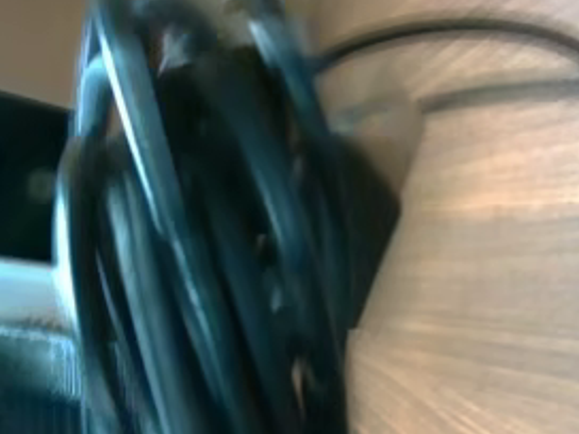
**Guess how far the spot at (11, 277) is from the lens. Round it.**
Around 16cm.

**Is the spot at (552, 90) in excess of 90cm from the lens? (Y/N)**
N

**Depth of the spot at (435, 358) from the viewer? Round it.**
Roughly 49cm.

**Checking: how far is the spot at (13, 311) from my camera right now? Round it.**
Somewhere near 17cm.

